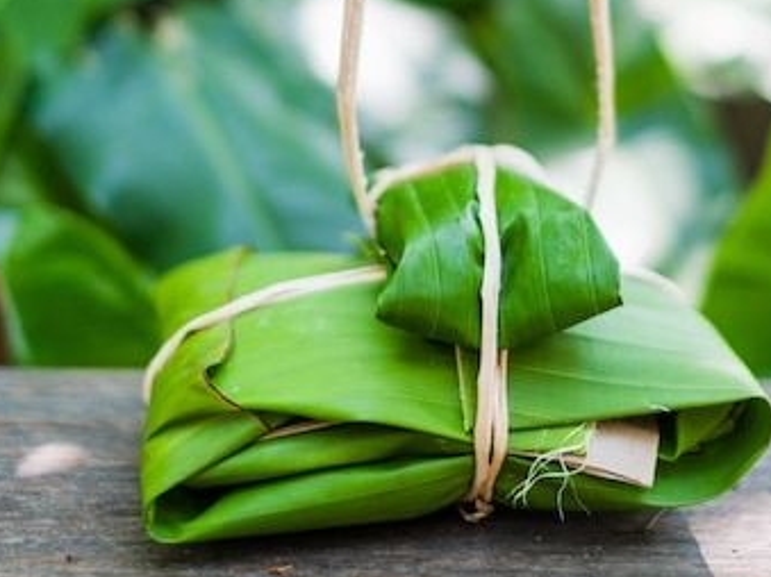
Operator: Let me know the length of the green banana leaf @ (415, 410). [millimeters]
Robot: My estimate is 180 millimetres.
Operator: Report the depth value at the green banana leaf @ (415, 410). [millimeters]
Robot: The depth is 662 millimetres.
